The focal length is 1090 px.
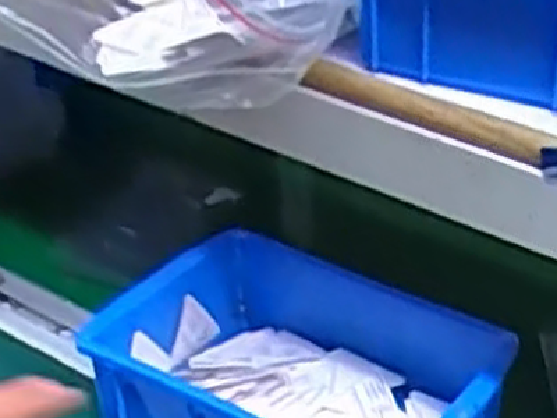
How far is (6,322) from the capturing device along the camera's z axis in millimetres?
730

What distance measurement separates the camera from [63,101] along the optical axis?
832 mm

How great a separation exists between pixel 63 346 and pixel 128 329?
0.364 ft

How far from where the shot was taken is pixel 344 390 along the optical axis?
61.6cm

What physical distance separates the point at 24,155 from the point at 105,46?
0.444m

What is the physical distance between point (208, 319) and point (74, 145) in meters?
0.288

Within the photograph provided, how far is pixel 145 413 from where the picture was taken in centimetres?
58.3

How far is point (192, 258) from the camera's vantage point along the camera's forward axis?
2.110ft

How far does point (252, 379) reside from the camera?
0.617 meters

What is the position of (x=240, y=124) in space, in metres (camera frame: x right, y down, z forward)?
(-0.016, -0.038, 0.501)

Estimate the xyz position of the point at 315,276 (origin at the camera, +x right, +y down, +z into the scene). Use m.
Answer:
(0.023, 0.041, 0.664)

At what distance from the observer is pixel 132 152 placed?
865 millimetres

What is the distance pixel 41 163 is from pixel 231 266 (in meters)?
0.293

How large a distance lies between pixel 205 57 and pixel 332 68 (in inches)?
2.04

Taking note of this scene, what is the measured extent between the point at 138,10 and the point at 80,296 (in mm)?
298

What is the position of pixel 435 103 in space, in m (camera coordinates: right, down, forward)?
(0.065, -0.044, 0.452)

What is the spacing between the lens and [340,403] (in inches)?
23.95

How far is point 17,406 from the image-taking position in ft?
1.579
